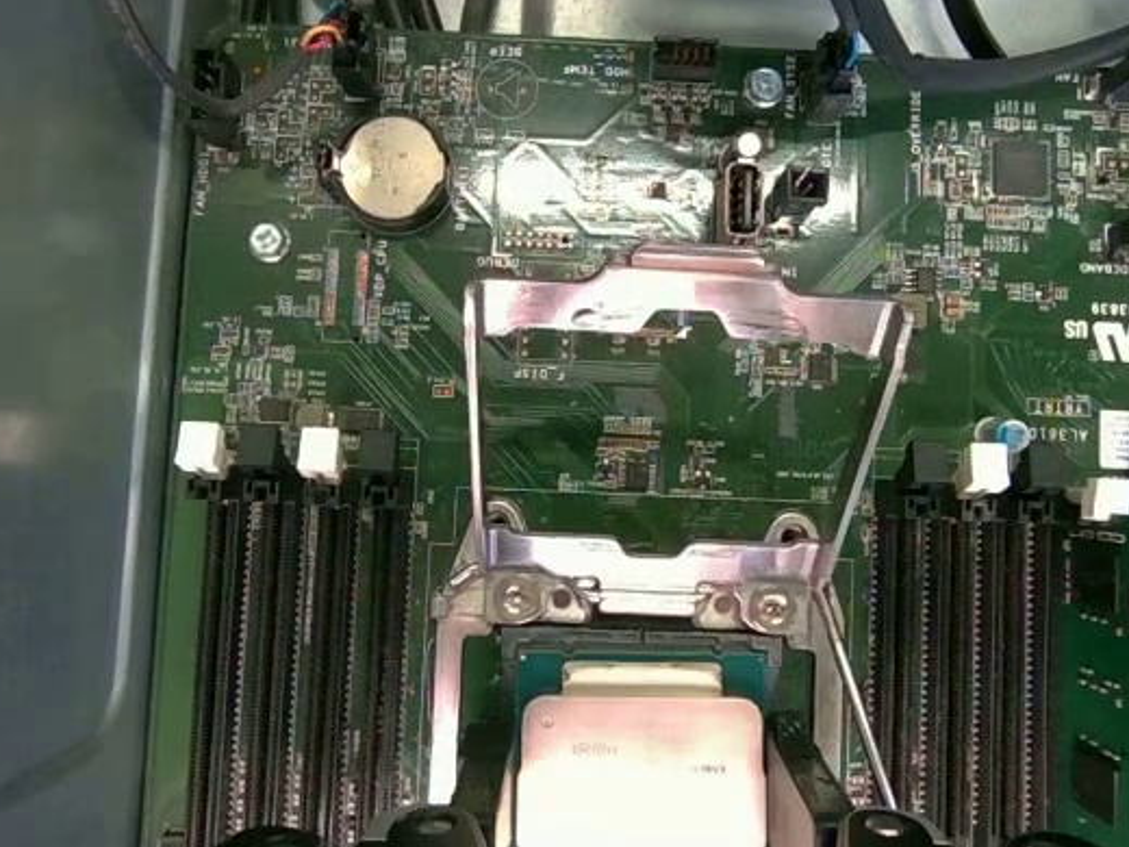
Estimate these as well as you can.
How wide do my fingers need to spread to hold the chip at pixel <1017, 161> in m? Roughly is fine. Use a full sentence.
The width of the chip at pixel <1017, 161> is 0.01 metres.
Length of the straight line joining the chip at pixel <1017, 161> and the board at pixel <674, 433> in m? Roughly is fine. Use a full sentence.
The actual distance between the chip at pixel <1017, 161> and the board at pixel <674, 433> is close to 0.09 metres.
